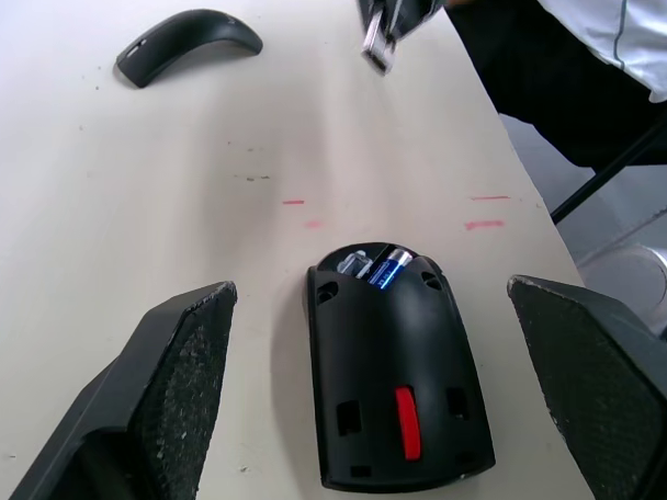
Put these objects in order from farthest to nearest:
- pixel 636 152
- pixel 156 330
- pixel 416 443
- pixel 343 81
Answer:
pixel 636 152, pixel 343 81, pixel 416 443, pixel 156 330

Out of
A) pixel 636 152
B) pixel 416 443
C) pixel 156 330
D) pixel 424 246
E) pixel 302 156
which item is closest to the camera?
pixel 156 330

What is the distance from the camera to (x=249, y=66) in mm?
338

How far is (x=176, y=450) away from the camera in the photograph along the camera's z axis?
66mm

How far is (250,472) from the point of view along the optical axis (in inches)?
5.80

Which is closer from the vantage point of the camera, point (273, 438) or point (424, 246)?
point (273, 438)

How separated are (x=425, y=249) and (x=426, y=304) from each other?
0.167ft

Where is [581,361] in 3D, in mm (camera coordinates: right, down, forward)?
(43, 19, 74)

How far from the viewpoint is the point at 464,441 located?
139 mm

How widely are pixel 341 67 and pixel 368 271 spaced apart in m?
0.216

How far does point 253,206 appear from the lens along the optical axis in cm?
23.3

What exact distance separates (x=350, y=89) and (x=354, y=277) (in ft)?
0.618

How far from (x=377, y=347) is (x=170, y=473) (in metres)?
0.098

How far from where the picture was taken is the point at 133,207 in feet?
0.769

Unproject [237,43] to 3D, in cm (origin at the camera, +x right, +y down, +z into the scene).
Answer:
(-7.6, -16.4, 34.3)

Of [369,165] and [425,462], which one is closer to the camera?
[425,462]

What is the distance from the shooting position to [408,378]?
0.145 metres

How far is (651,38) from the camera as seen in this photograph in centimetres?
80.5

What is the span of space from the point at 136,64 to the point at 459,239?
0.265m

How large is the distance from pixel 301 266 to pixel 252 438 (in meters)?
0.080

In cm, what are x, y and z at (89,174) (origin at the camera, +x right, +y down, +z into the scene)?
(-14.4, -4.4, 25.3)

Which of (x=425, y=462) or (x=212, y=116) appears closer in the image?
(x=425, y=462)

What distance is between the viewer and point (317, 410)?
0.488ft
